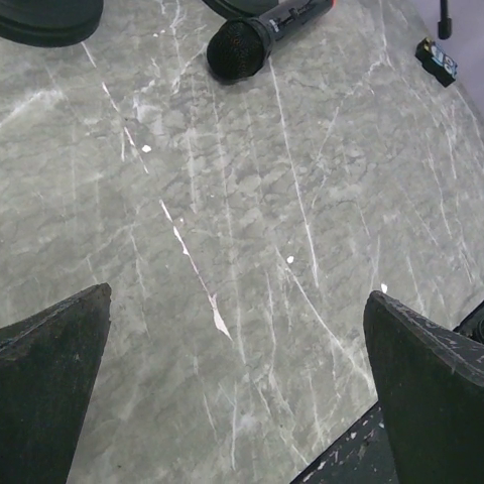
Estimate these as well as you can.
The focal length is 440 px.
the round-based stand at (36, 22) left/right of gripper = left
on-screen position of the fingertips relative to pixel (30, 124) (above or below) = below
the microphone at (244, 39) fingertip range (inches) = 11
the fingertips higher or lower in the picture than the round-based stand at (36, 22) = lower
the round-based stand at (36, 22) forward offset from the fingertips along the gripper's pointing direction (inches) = 9
